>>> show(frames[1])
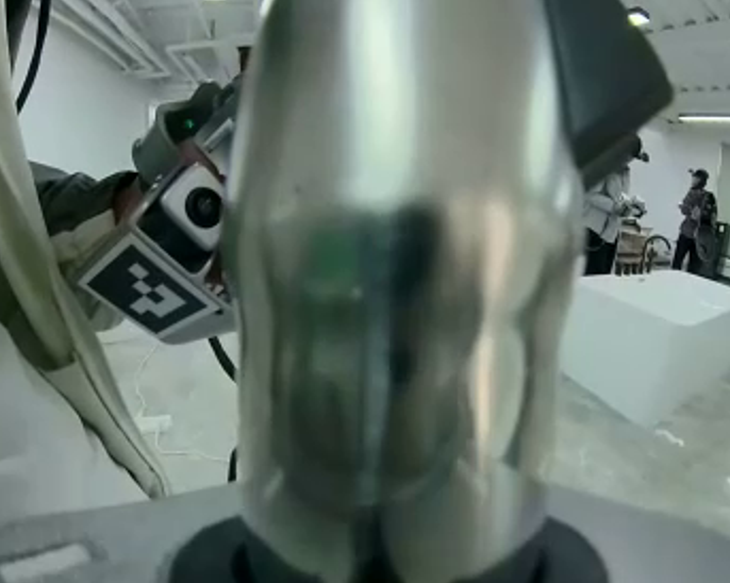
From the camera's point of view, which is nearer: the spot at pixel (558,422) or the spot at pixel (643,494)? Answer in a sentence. I'd say the spot at pixel (643,494).
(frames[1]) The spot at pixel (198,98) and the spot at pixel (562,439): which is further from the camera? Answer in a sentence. I'd go with the spot at pixel (562,439).
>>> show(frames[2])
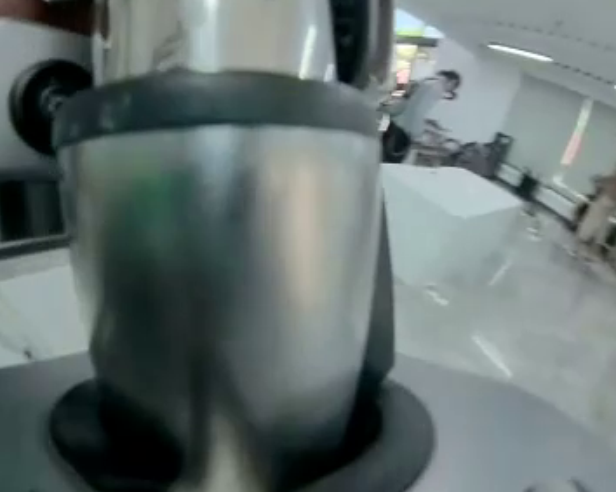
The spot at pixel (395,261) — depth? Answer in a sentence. It's roughly 69.4 inches from the lens.
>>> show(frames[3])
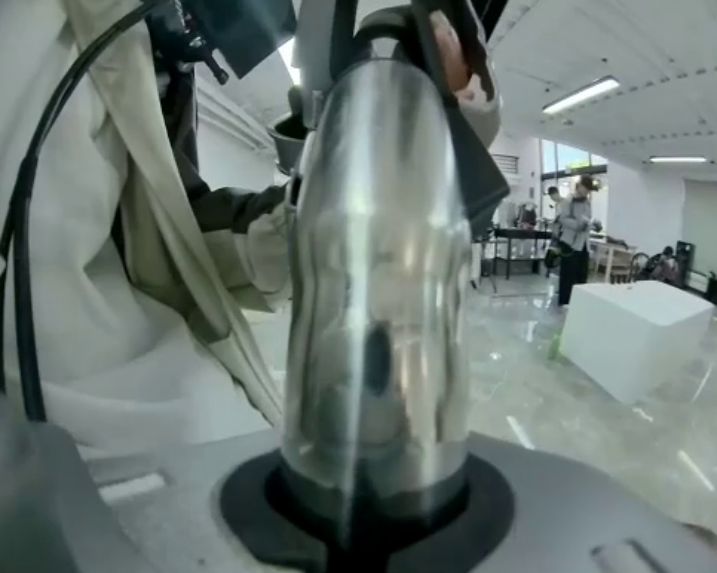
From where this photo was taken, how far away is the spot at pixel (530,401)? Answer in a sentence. It's about 38.3 inches away.
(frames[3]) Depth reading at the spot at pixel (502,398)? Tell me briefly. Depth: 41.4 inches.
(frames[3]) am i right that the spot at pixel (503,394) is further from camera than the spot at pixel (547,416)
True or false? True.
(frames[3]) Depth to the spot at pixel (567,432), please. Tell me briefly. Somewhere near 27.9 inches.
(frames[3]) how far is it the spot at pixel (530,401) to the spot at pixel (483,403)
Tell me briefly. Approximately 11.5 inches.
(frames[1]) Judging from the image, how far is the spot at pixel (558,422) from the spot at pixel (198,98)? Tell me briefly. About 64.2 inches.
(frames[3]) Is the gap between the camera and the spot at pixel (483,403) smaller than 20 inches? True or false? False.
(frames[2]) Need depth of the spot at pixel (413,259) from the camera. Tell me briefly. Maybe 64.8 inches.
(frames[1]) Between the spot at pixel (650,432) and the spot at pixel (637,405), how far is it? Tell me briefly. 5.8 inches or so.
